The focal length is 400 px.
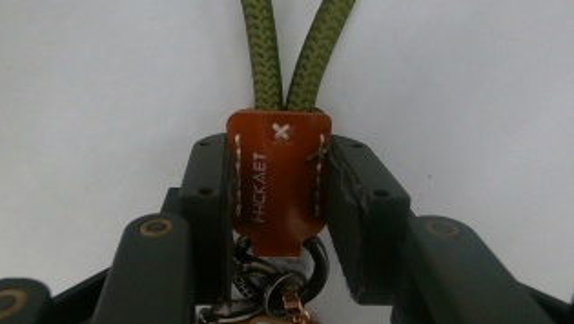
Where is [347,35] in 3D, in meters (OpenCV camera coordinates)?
(0.015, -0.033, 0.105)

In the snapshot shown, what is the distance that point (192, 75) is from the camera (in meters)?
0.104

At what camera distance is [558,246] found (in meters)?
0.127

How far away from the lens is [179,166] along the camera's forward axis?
10.9cm

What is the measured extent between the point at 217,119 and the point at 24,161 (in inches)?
2.19

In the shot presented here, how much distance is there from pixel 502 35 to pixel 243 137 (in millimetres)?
74

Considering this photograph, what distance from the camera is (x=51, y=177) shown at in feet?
0.348

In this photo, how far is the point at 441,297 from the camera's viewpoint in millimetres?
63

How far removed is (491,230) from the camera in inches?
4.87

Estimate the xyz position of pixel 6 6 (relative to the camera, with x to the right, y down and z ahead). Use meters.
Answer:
(-0.071, -0.039, 0.095)

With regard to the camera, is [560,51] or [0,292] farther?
[560,51]

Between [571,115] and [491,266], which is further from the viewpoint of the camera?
[571,115]

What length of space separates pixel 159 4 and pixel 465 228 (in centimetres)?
8.7

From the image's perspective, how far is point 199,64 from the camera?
0.103 meters

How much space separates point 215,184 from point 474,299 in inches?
1.89

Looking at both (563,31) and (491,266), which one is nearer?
(491,266)

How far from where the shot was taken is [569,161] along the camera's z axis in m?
0.120

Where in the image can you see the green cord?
(323,33)
